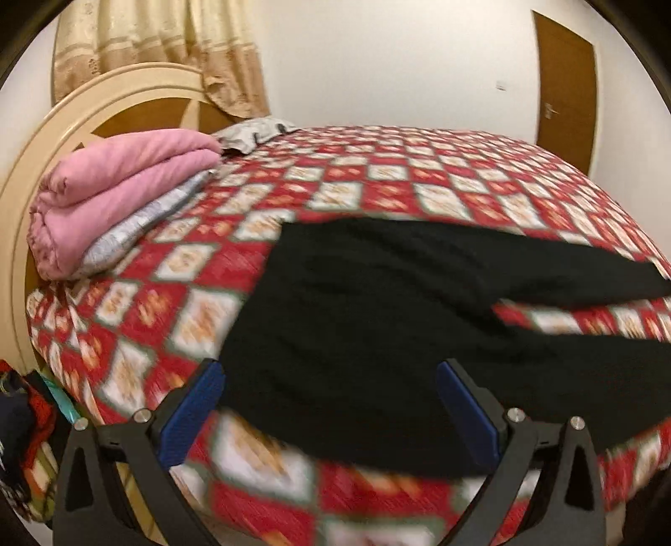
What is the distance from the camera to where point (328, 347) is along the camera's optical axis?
0.209 metres

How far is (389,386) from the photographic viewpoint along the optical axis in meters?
0.182

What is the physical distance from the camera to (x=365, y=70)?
1.544 meters

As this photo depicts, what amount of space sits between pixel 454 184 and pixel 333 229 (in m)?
0.345

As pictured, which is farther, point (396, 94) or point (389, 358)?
point (396, 94)

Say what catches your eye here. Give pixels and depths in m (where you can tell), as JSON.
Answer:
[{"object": "grey patterned pillow", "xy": [252, 132], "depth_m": 0.898}, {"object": "cream headboard", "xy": [105, 97]}, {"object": "folded pink blanket", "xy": [113, 189]}, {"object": "pants", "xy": [378, 336], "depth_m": 0.212}]

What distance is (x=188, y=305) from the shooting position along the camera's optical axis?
10.71 inches

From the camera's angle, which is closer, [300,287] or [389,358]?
[389,358]

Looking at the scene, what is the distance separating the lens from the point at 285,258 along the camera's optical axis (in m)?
0.301

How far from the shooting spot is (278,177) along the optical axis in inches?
22.43

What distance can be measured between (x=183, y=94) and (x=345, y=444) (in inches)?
53.57

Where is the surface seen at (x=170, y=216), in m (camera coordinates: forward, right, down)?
(0.493, -0.361, -0.163)

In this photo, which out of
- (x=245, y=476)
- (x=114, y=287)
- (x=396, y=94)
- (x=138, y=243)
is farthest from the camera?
(x=396, y=94)

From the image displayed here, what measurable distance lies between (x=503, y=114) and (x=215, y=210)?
8.352 ft

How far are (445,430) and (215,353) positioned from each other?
210mm

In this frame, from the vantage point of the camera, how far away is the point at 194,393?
0.083 m

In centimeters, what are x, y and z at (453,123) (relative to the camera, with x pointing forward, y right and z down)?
(173.0, 111.1, -144.3)

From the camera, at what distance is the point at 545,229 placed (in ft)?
1.101
